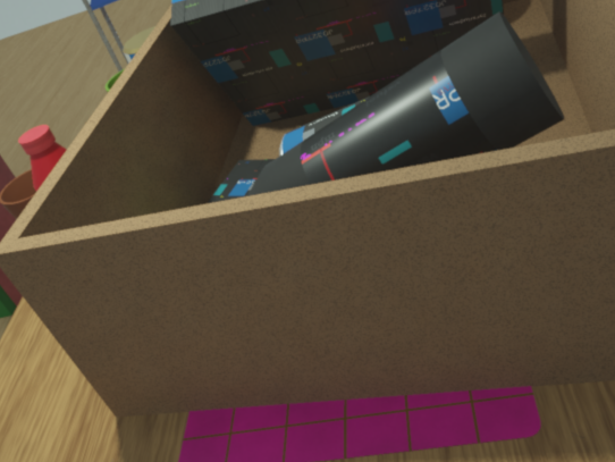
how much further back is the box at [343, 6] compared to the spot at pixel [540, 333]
22.3 centimetres
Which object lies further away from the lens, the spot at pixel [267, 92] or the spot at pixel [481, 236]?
the spot at pixel [267, 92]
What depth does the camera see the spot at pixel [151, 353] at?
45.0 centimetres
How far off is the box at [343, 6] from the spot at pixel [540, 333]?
36.2 centimetres
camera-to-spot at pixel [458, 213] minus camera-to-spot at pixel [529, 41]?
-41.4 centimetres
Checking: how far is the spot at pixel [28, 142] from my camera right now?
58.8 centimetres
